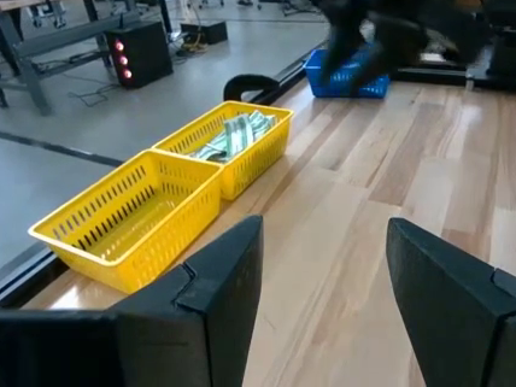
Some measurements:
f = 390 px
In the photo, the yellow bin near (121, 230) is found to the left of the gripper.
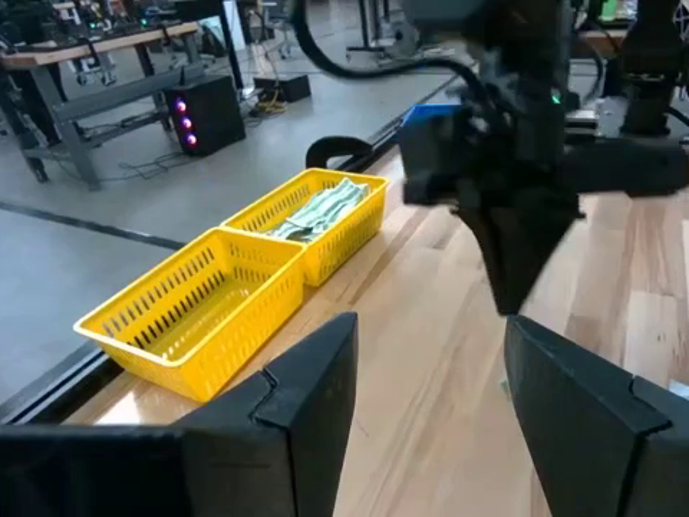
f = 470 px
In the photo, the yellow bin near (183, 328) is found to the left of the gripper.
